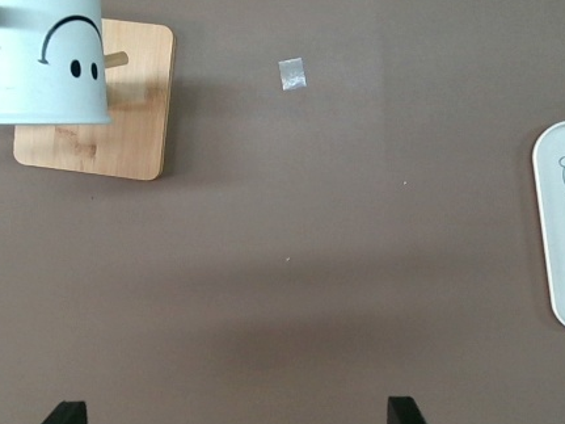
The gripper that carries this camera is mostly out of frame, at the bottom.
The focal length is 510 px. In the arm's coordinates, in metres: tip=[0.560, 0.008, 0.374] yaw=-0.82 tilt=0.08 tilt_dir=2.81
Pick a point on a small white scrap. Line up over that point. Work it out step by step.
Small white scrap: at (292, 78)
Spot straight below the gripper: (290, 231)
Offset right in the image ≈ 0.005 m
Offset up in the image ≈ 0.158 m
Image right, in the arm's axes = (cos(yaw), sin(yaw)) = (cos(-0.82), sin(-0.82)) = (0.682, -0.731)
Image up, in the arm's axes = (-sin(yaw), cos(yaw)) = (0.731, 0.682)
Move = offset right × image right + offset up × image up = 0.005 × (0.682, -0.731) + 0.158 × (0.731, 0.682) = (0.119, 0.104) m
Target = tip + move = (0.560, 0.008) + (0.119, 0.104) = (0.679, 0.112) m
Distance to move = √(0.119² + 0.104²) = 0.158 m
Lined up before the move (within 0.02 m)? 0.158 ≥ 0.02, so no
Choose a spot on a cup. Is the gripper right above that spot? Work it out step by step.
Cup: at (16, 36)
Spot straight below the gripper: (290, 231)
Offset right in the image ≈ -0.109 m
Offset up in the image ≈ 0.137 m
Image right, in the arm's axes = (cos(yaw), sin(yaw)) = (cos(-0.82), sin(-0.82)) = (0.682, -0.731)
Image up, in the arm's axes = (-sin(yaw), cos(yaw)) = (0.731, 0.682)
Move = offset right × image right + offset up × image up = -0.109 × (0.682, -0.731) + 0.137 × (0.731, 0.682) = (0.026, 0.173) m
Target = tip + move = (0.560, 0.008) + (0.026, 0.173) = (0.586, 0.181) m
Distance to move = √(0.026² + 0.173²) = 0.175 m
Lined up (within 0.02 m)? 0.175 ≥ 0.02, so no
